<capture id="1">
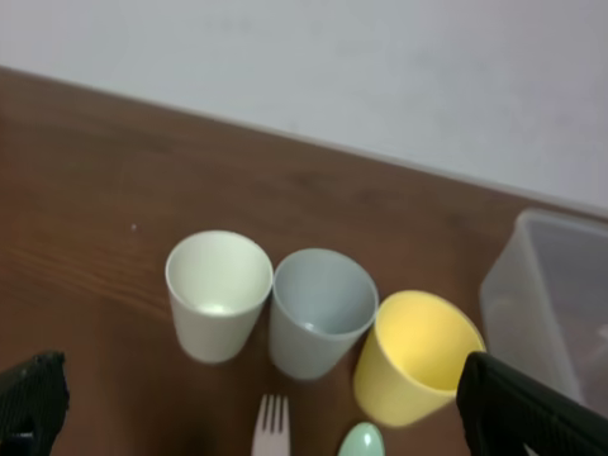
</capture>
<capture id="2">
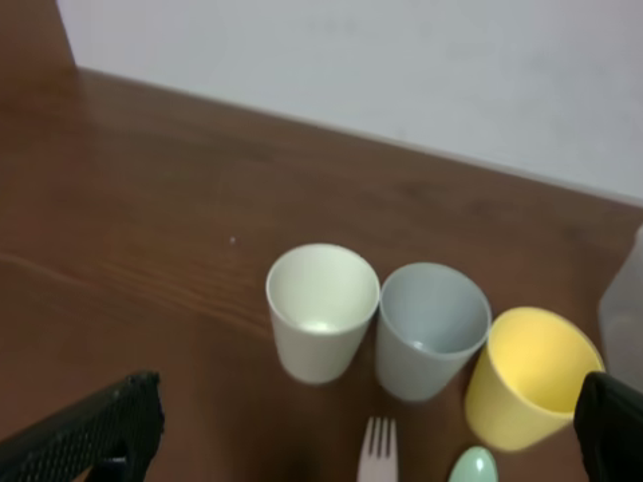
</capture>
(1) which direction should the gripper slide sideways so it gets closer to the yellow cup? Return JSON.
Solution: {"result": "right"}
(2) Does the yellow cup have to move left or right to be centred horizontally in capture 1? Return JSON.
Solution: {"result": "left"}
